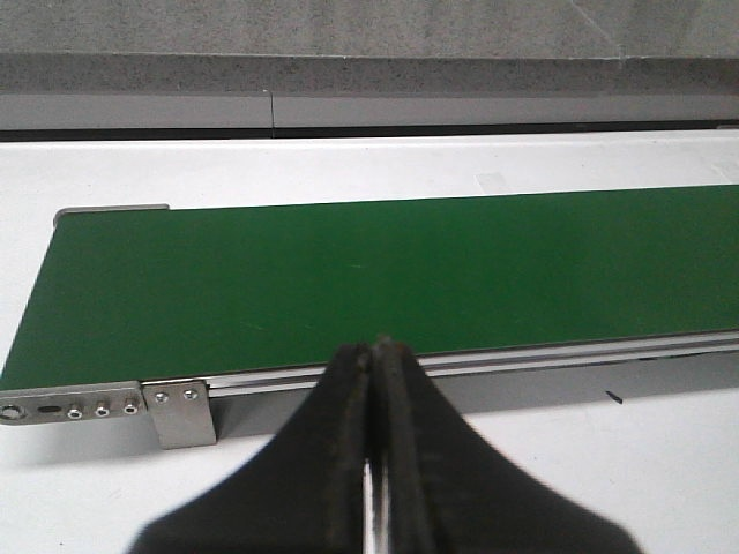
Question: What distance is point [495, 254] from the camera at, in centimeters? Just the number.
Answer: 42

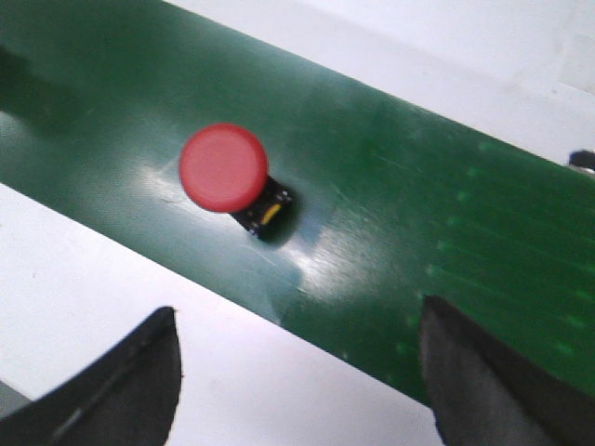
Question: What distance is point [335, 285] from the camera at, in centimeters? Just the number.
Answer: 25

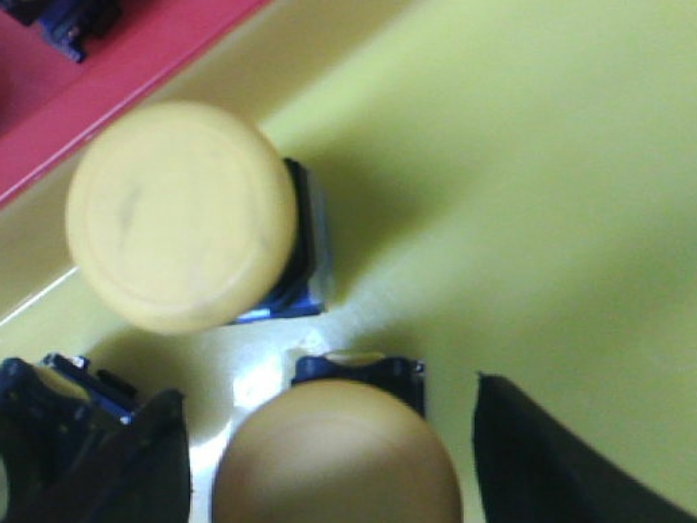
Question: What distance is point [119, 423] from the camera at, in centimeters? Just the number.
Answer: 15

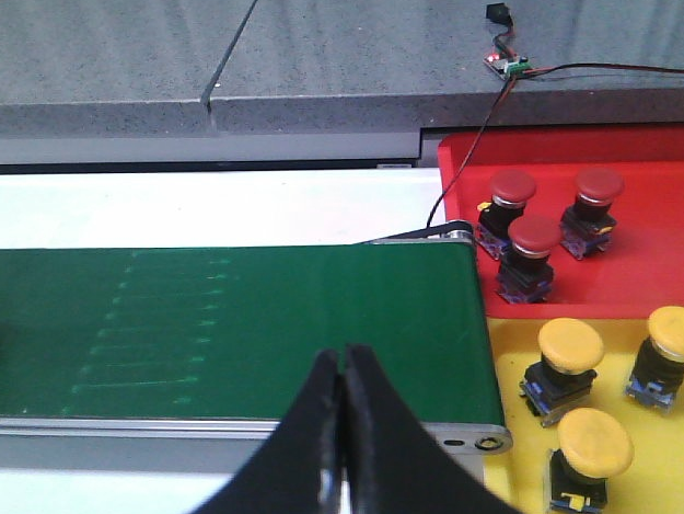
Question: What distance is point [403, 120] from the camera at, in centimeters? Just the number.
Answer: 54

